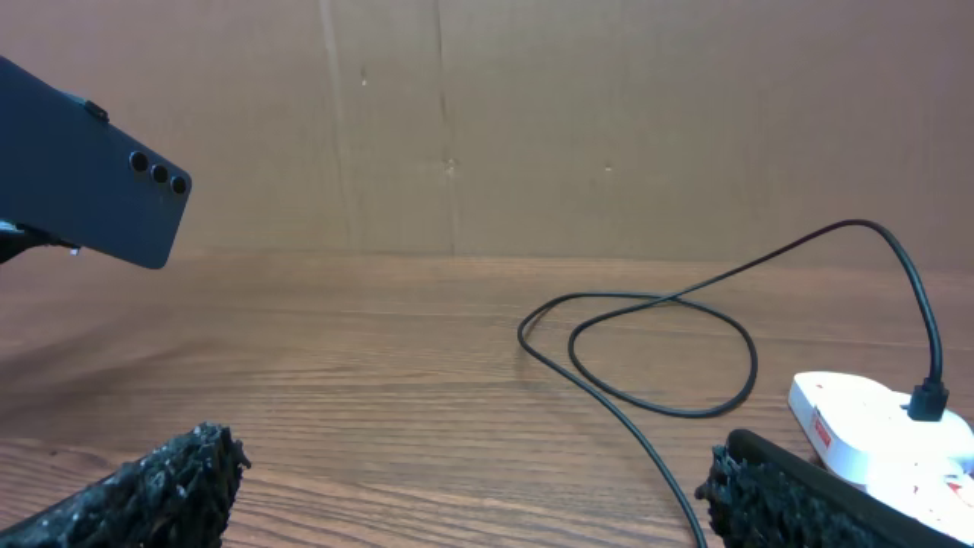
the white plug sideways distance from gripper - 22 cm to the right
Image-frame vertical shift to point the jaws at the white plug - down
the white plug camera range - 26 cm
